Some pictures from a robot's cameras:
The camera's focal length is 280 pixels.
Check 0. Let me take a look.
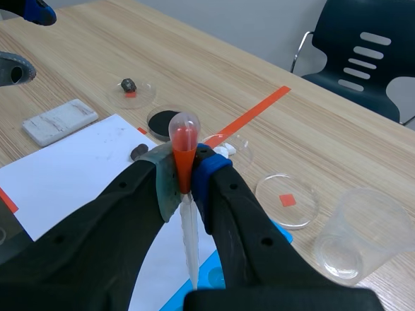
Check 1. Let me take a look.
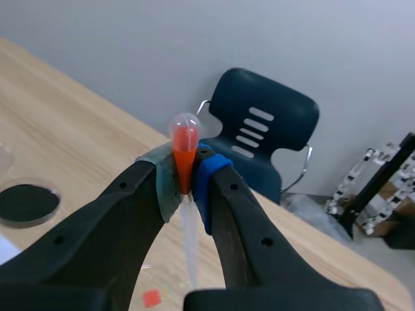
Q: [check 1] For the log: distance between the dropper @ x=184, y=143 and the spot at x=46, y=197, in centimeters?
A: Approximately 40.3 centimeters.
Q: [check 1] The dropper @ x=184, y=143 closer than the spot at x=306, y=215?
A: Yes
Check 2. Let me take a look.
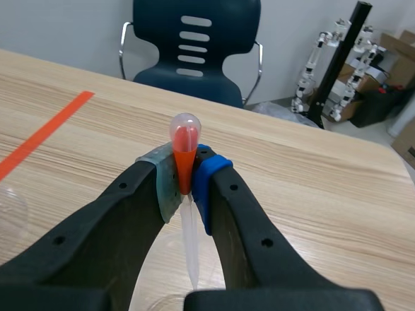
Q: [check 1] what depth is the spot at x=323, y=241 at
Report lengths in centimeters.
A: Depth: 56.7 centimeters.
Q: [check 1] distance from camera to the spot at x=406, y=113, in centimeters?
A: Roughly 143.2 centimeters.
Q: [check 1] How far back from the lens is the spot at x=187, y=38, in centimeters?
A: 112.2 centimeters.
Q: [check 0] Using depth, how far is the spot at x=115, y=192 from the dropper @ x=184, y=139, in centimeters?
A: Estimated: 3.4 centimeters.
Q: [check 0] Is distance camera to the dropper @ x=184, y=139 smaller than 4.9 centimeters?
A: No
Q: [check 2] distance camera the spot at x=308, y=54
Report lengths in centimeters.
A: 158.3 centimeters or so.
